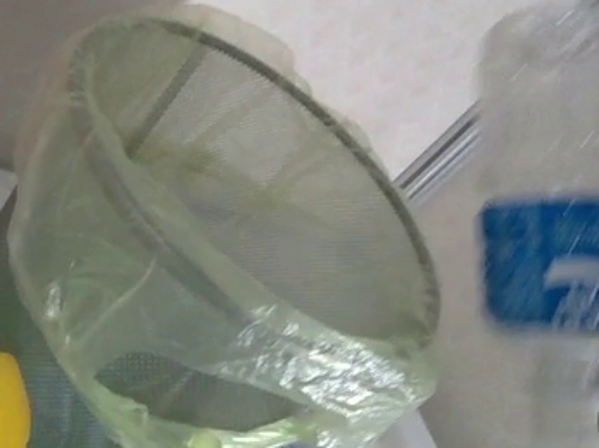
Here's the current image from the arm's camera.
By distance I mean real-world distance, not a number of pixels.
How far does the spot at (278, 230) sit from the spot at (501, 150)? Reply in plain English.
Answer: ~30.4 cm
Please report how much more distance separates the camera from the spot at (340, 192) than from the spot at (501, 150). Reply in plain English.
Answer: About 26.1 cm.
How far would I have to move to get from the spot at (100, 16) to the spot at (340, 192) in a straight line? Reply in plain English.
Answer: Roughly 27.6 cm.
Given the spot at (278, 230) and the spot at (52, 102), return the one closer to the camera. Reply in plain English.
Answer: The spot at (52, 102), it seems.
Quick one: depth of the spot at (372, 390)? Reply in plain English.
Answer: About 33.4 cm.
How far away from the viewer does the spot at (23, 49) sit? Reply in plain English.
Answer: Depth: 59.2 cm.
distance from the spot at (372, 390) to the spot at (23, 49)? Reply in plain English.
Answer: About 44.9 cm.
